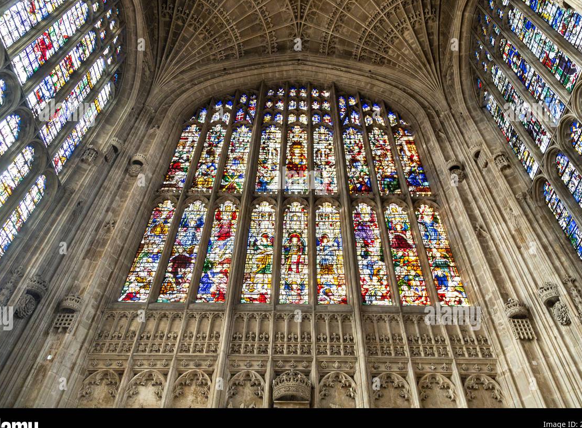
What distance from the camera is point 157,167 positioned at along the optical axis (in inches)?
687

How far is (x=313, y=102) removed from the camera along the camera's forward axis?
22.0 metres

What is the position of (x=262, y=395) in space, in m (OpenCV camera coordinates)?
(-0.65, 4.20, 11.12)

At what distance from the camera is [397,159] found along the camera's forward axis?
60.5 ft

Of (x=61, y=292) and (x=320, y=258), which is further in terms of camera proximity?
(x=320, y=258)

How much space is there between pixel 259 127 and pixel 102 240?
8712 mm

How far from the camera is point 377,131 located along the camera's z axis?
67.1ft

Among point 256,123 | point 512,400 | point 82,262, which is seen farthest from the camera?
point 256,123

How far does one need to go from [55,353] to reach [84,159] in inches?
236

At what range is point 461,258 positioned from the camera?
47.4ft

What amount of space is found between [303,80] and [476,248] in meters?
12.9

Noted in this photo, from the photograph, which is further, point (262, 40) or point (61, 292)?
point (262, 40)

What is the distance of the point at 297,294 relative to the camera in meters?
13.5

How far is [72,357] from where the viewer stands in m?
11.4

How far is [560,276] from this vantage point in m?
11.3

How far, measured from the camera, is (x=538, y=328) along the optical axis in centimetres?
1136

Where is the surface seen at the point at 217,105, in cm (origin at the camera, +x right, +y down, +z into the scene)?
(-336, -501, 2187)

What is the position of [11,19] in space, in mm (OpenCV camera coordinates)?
(-6720, -4683, 11484)

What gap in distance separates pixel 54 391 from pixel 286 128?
13.1 metres

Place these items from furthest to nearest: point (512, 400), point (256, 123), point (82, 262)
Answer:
1. point (256, 123)
2. point (82, 262)
3. point (512, 400)

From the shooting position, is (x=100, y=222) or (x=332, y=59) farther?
(x=332, y=59)

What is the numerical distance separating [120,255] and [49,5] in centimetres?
719

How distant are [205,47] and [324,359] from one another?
1586cm
